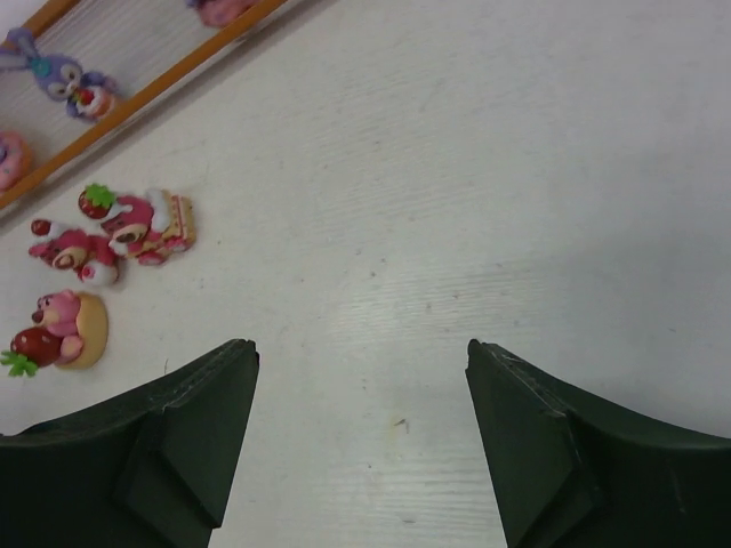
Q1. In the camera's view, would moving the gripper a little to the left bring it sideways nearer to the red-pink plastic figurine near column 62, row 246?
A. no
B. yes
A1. B.

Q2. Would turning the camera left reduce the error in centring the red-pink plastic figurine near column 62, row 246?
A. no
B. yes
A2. B.

